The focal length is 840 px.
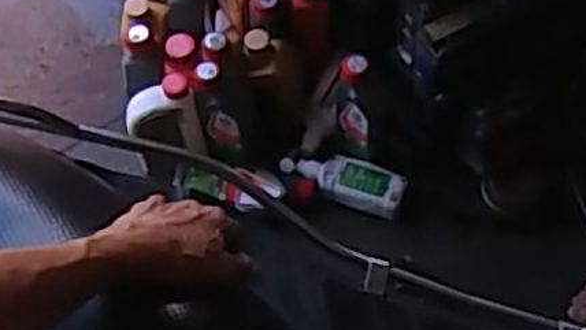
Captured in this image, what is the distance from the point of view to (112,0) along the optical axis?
1693 millimetres

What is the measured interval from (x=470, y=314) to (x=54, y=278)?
62.9cm

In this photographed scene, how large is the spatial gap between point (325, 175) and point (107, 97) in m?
0.447

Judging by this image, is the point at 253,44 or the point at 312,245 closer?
the point at 312,245

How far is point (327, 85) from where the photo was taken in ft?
4.954

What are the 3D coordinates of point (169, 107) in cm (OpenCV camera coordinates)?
(-19.6, -8.9, 135.7)

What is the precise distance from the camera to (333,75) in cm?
151.5

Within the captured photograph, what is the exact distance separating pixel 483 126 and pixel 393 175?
0.171m

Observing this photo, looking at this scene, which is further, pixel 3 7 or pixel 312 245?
pixel 3 7

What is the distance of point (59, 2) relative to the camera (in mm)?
1736

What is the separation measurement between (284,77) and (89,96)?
0.373 m

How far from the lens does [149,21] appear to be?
1396 mm

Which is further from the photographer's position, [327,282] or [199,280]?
[327,282]

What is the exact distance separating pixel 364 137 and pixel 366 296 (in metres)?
0.455

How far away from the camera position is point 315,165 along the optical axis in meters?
1.450

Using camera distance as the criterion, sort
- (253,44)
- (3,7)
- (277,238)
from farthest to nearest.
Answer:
(3,7) > (253,44) > (277,238)

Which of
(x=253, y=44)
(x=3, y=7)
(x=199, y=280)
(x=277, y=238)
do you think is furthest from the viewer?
(x=3, y=7)

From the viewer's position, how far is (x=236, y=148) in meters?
1.432

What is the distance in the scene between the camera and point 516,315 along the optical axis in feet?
3.239

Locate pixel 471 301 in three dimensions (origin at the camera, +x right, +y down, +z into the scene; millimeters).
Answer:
(217, 166, 997)

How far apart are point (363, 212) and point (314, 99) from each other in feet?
0.741

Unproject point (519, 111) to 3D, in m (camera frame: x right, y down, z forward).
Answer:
(0.373, -0.086, 1.375)

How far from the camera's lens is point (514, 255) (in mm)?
1419
